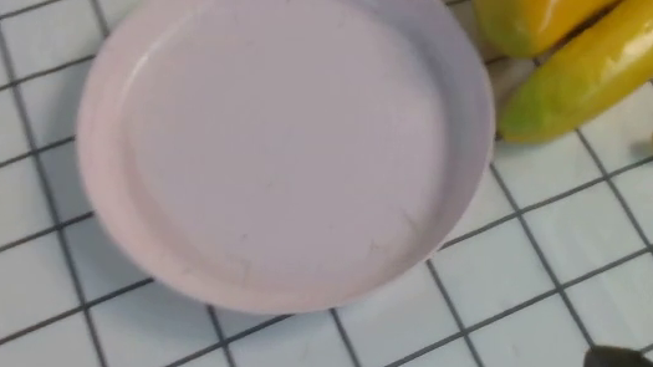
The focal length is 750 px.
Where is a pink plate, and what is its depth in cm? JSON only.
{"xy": [277, 121], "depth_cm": 34.6}
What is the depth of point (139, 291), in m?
0.320
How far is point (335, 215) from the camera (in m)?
0.332
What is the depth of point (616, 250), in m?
0.337
